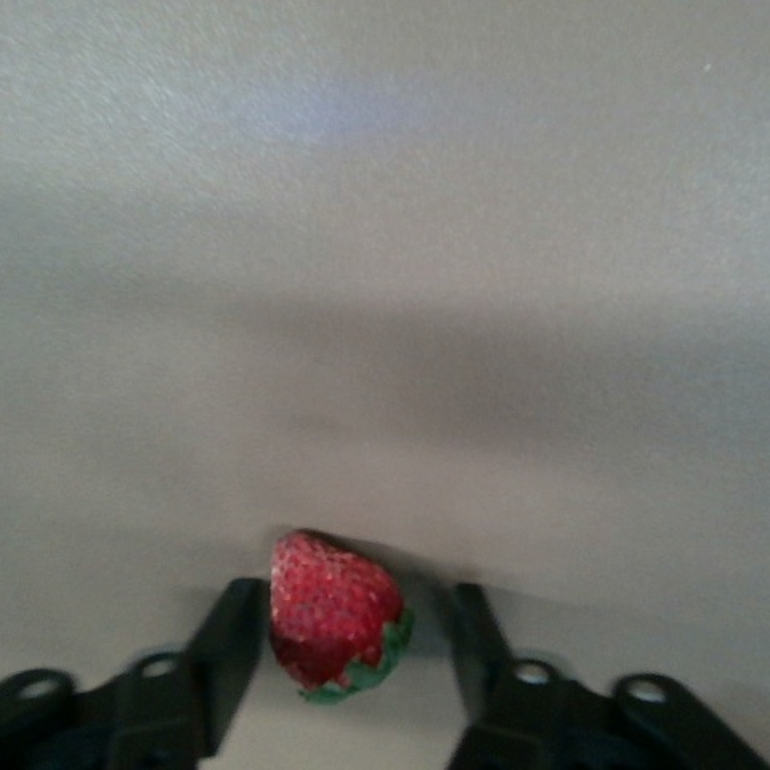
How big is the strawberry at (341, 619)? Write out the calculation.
Physical span ≈ 3.2 cm
Edges: (339, 700), (343, 551)
Span in the image = √((343 - 339)² + (700 - 551)²) = 149 px
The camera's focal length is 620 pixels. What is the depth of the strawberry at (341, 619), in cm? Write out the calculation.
Distance from the camera = focal length × physical span / span in the image = 620 × 3.2 / 149 = 13.3 cm
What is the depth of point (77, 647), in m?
0.158
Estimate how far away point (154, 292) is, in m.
0.135
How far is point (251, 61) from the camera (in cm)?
12.3
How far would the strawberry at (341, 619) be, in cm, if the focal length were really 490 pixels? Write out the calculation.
Distance from the camera = focal length × physical span / span in the image = 490 × 3.2 / 149 = 10.5 cm
